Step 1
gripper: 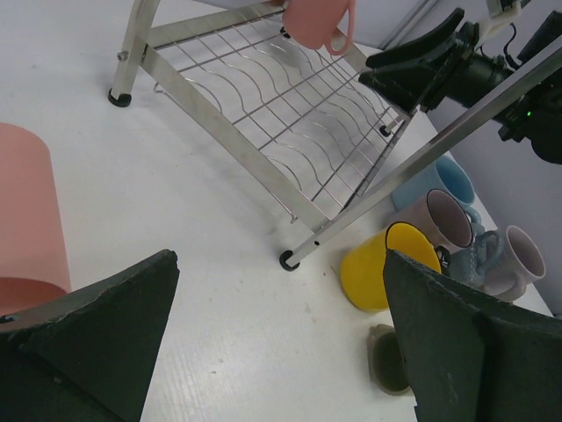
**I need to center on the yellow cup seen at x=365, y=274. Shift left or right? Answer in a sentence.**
To grasp the yellow cup seen at x=365, y=274, the jaws have to slide right.

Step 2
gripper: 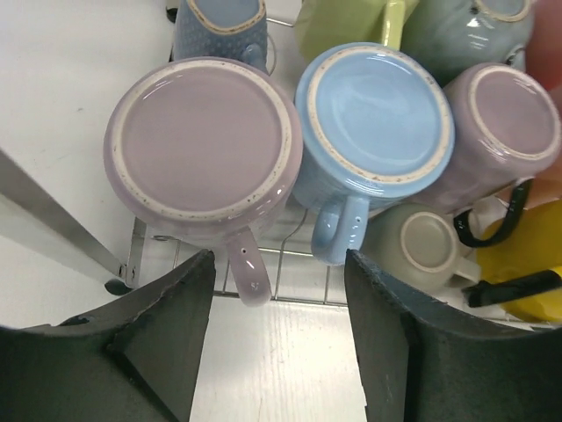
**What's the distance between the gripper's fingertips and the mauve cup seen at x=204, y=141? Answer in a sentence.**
Measured from the fingertips, the mauve cup seen at x=204, y=141 is 70 mm away.

